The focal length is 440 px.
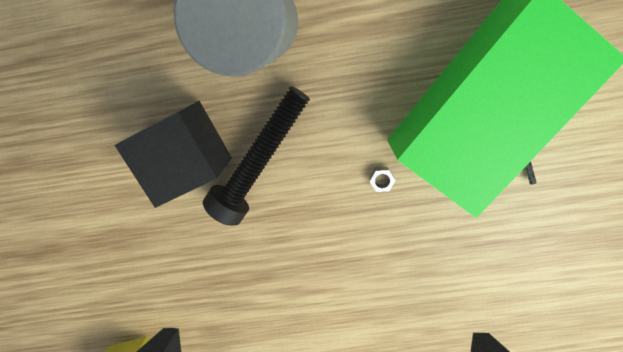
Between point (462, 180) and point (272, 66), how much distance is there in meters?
0.088

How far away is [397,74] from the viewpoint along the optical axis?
0.181 meters

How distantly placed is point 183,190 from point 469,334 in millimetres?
156

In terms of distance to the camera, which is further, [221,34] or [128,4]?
[128,4]

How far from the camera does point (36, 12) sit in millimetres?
178

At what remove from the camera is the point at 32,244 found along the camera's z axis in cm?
21.3

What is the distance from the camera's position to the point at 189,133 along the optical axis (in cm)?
16.3

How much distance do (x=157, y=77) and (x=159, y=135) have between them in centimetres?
3.5

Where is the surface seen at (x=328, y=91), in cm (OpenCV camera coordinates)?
(0.7, -3.5, 18.4)

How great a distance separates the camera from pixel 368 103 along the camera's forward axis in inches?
7.30

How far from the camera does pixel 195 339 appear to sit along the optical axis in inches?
8.94

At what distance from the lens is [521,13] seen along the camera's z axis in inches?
5.67

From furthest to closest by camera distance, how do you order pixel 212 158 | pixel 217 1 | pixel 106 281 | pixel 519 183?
pixel 106 281
pixel 519 183
pixel 212 158
pixel 217 1

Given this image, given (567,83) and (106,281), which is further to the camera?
(106,281)

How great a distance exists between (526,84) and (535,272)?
0.330ft

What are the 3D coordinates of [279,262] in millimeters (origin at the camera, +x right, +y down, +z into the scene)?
(-15, 41, 211)

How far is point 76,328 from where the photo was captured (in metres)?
0.227
